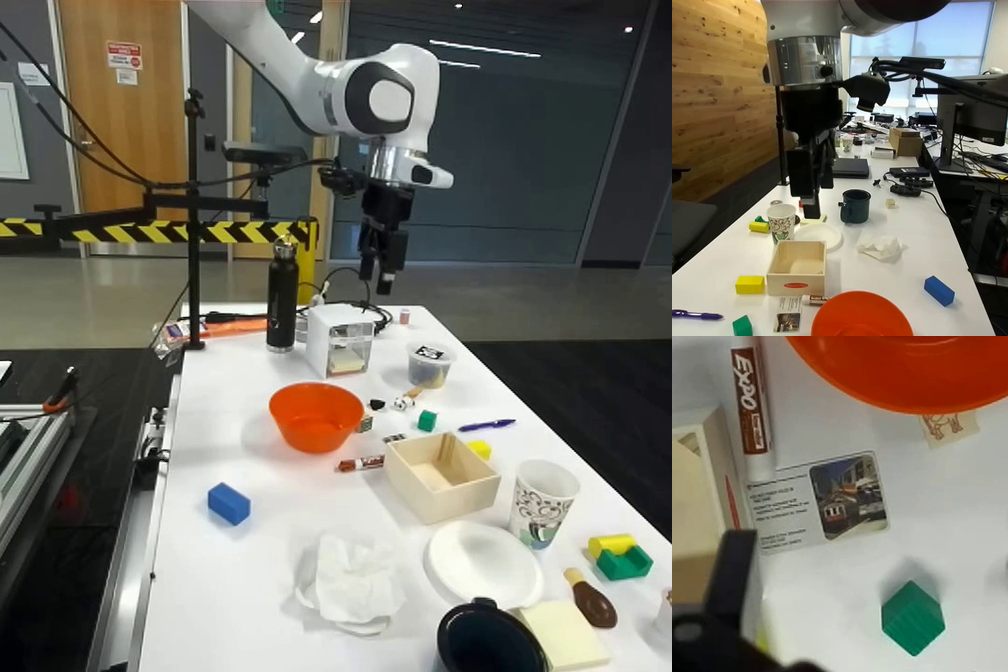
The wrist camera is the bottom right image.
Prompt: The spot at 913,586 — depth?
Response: about 0.494 m

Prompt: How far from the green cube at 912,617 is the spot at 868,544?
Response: about 0.055 m

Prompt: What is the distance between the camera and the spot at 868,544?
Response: about 0.494 m

